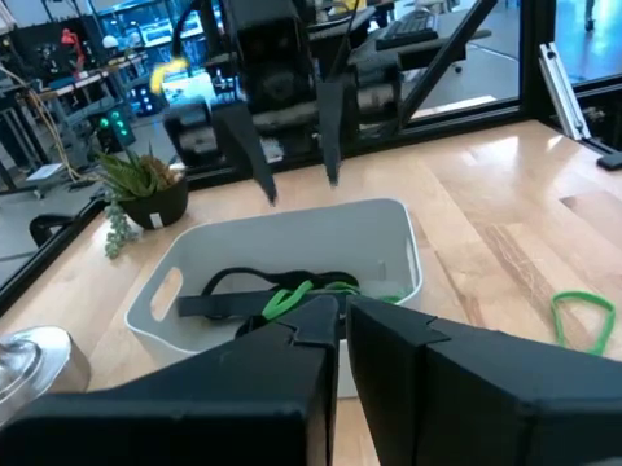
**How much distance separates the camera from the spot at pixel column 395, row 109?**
Around 34.1 centimeters.

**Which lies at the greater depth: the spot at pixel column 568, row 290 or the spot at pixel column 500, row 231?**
The spot at pixel column 500, row 231.

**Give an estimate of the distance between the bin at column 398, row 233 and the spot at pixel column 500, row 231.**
Around 13.5 centimeters.

